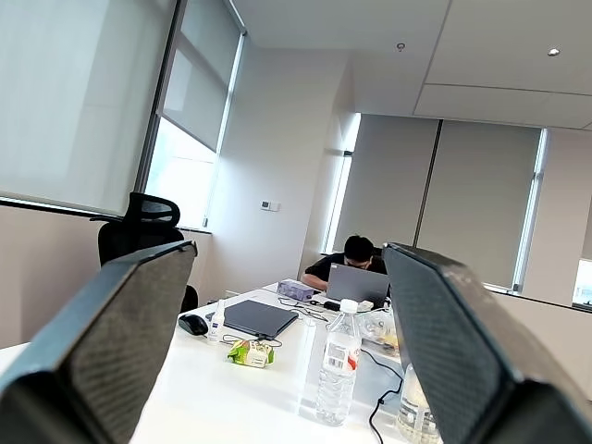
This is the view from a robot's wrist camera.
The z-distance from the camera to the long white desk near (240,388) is 58.6 cm.
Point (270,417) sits 51.7 cm from the camera.
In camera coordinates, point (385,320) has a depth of 100.7 cm.
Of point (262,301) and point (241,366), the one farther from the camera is point (262,301).
